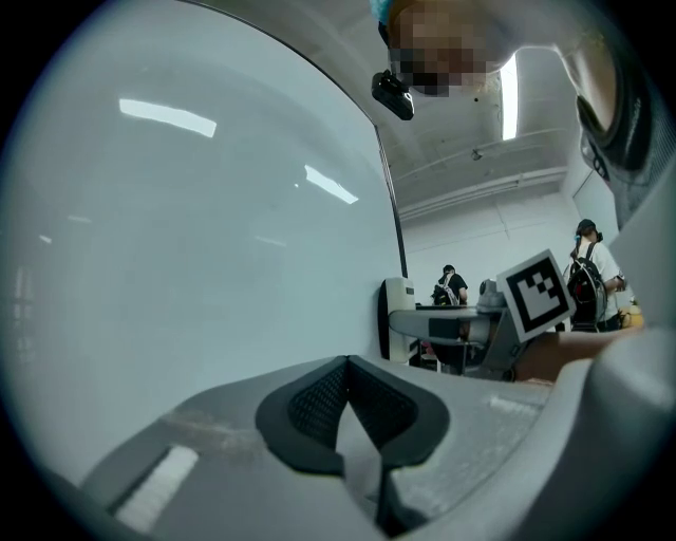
The estimated depth of the eraser near (400, 295) from the camera is 21.8 cm.
Of the point at (396, 144) and the point at (232, 337), the one farther from the camera is the point at (396, 144).
The distance between the lens and the whiteboard near (191, 244) is 9.0 cm.
